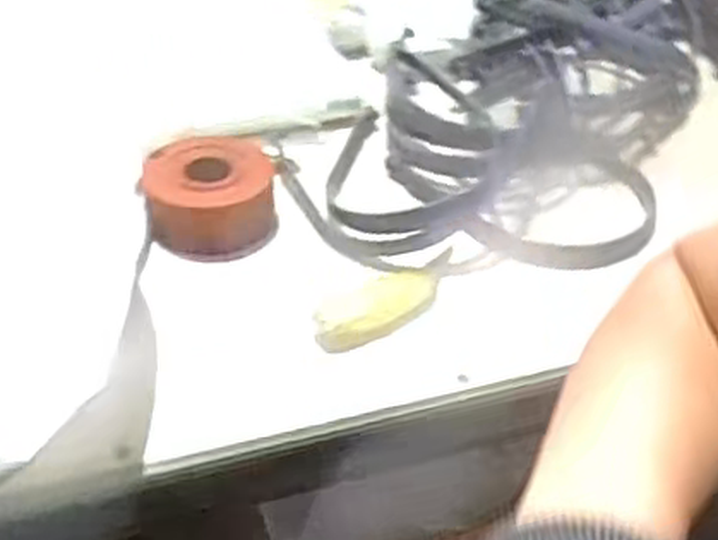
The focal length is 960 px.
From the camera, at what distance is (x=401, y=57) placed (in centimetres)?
90.9

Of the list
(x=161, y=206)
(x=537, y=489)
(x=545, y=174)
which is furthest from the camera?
(x=545, y=174)

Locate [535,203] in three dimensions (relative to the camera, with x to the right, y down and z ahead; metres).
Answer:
(0.150, -0.057, 0.809)

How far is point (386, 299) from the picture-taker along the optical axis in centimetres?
69.3

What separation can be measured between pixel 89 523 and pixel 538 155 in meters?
0.442

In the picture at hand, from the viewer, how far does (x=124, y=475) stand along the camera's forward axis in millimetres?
581

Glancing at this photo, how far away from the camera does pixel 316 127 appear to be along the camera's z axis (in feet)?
2.866

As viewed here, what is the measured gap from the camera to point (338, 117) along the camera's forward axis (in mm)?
897

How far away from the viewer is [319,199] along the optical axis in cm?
91.6

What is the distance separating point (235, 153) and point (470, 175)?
192mm

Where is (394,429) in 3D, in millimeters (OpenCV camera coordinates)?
(24, 107, 639)

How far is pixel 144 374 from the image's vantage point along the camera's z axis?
2.208 feet

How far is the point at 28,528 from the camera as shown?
592 millimetres

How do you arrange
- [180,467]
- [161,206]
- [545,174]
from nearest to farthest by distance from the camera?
[180,467] → [161,206] → [545,174]

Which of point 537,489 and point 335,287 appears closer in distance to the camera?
point 537,489

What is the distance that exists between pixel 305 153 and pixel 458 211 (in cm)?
19.4

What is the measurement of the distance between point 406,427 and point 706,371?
28.8 cm

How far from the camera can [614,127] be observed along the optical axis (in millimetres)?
835

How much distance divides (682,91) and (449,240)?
284 millimetres

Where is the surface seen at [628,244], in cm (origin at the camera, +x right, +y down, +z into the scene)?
(21.0, -2.0, 73.6)

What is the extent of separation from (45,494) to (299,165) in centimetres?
39.6

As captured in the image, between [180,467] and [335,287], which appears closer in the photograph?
[180,467]

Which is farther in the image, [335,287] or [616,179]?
[616,179]
